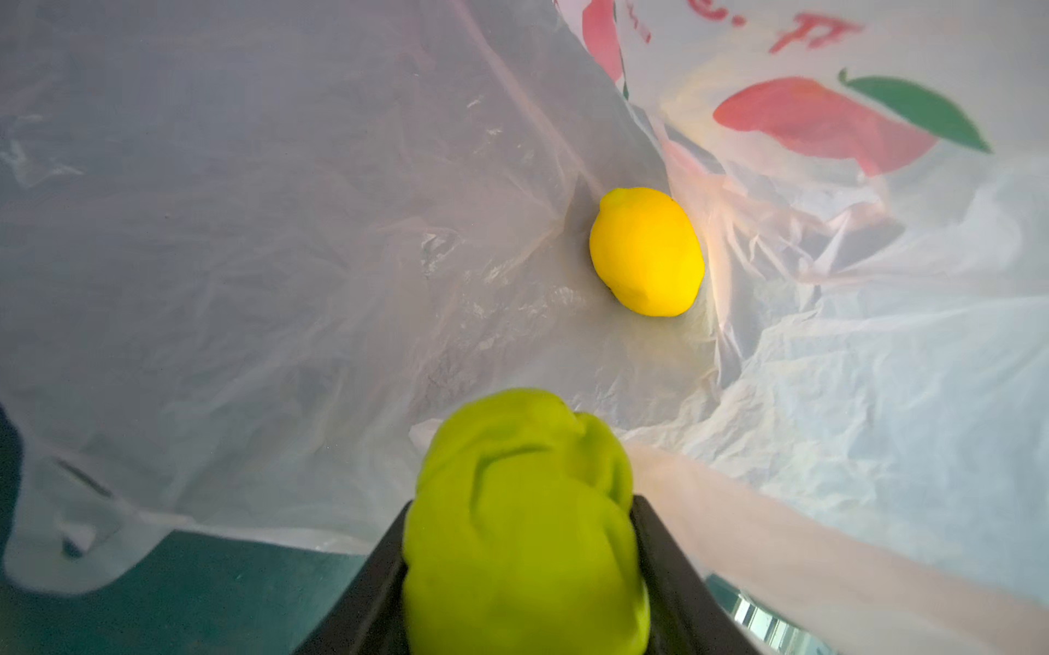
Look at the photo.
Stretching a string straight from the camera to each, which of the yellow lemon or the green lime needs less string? the green lime
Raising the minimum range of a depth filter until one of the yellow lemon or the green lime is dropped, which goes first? the green lime
